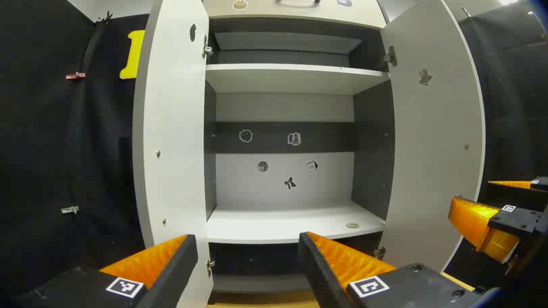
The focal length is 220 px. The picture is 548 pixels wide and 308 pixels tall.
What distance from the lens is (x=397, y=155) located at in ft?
1.580

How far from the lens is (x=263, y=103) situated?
2.353 ft

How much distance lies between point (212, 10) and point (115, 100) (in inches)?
25.45

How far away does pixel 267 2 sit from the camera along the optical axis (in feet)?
1.517

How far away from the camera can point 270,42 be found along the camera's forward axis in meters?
0.642

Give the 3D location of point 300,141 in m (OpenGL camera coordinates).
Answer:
(0.092, 0.048, -0.741)

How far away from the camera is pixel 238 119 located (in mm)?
710

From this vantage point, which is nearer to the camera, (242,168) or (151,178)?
(151,178)

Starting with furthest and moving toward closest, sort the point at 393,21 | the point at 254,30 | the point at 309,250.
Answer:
1. the point at 254,30
2. the point at 393,21
3. the point at 309,250

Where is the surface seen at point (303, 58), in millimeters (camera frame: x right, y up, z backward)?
(119, 403, -734)

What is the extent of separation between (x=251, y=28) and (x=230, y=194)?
0.619 m

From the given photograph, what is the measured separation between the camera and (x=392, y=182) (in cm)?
49.5

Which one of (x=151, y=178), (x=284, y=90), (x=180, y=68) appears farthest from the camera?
(x=284, y=90)

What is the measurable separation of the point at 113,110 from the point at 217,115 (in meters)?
0.515

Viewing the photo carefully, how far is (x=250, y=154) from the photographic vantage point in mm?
723

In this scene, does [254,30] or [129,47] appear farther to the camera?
[129,47]

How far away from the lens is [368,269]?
9.4 cm

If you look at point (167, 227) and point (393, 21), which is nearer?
point (167, 227)

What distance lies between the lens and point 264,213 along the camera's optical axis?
0.631 meters

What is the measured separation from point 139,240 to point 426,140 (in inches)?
43.54

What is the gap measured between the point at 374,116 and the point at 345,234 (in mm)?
393

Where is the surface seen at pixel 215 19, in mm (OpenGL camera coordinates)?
(-150, 418, -467)

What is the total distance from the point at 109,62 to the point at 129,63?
117 mm
